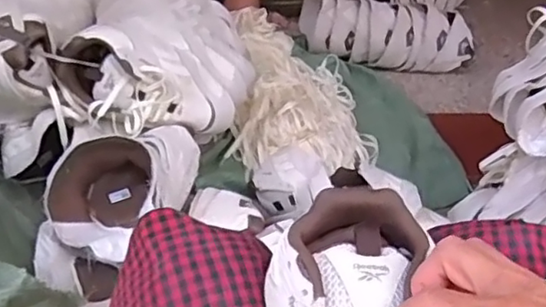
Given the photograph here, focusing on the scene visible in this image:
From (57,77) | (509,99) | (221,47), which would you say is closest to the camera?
(509,99)

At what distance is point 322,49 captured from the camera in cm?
133.1

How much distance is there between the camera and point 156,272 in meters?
0.409

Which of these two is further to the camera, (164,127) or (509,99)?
(164,127)

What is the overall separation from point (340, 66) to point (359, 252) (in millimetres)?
980

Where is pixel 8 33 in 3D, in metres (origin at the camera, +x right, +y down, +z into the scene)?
(-0.319, -0.148, 0.782)

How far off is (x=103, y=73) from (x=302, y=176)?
0.308 m

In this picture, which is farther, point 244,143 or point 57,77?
point 244,143

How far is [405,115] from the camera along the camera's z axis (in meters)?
1.138

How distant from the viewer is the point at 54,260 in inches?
29.25

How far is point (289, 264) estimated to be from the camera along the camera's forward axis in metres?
0.362

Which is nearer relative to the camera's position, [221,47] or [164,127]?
[164,127]

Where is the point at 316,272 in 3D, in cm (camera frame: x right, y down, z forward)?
(2.6, 6.9, 35.0)

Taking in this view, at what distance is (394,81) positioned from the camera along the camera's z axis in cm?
127.1

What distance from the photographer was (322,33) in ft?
4.300

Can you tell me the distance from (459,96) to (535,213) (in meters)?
0.530

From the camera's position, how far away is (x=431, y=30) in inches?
49.89

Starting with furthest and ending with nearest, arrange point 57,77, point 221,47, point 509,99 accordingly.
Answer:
point 221,47, point 57,77, point 509,99

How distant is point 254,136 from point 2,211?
1.382ft

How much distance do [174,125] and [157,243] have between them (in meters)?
0.495

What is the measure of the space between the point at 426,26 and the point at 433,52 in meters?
0.061

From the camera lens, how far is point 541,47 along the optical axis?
0.779m

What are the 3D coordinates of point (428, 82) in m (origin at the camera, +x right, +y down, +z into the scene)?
(0.345, -0.157, 1.293)
